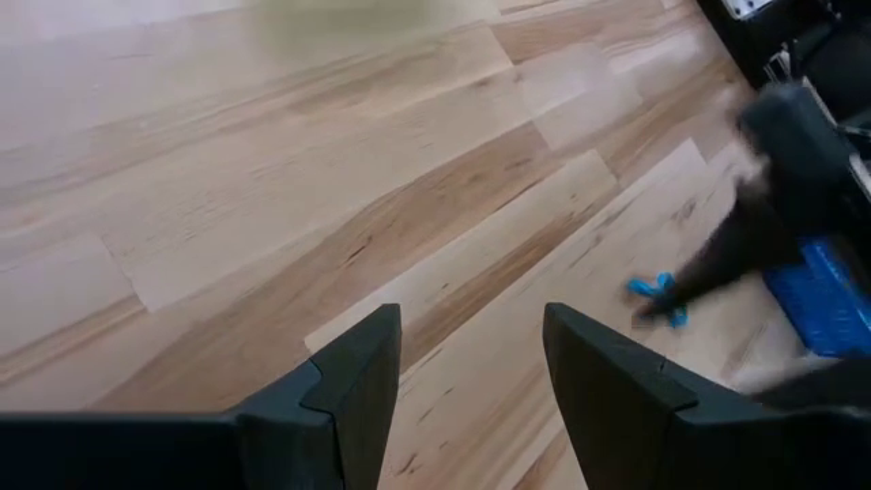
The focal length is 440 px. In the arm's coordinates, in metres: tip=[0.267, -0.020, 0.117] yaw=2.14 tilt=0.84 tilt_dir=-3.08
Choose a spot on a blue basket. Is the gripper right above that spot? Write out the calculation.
Blue basket: at (826, 308)
Where the gripper would land: (334, 370)
Error right in the image ≈ 0.433 m
Error up in the image ≈ 0.066 m
Image right, in the arm's axes = (cos(yaw), sin(yaw)) = (cos(2.14), sin(2.14)) = (-0.539, 0.842)
Image up, in the arm's axes = (-sin(yaw), cos(yaw)) = (-0.842, -0.539)
Move = error right × image right + error up × image up = 0.433 × (-0.539, 0.842) + 0.066 × (-0.842, -0.539) = (-0.289, 0.329) m
Goal = tip + move = (0.267, -0.020) + (-0.289, 0.329) = (-0.022, 0.309) m
Distance to move = √((-0.289)² + 0.329²) = 0.438 m
Lined up (within 0.02 m)? 0.438 ≥ 0.02, so no
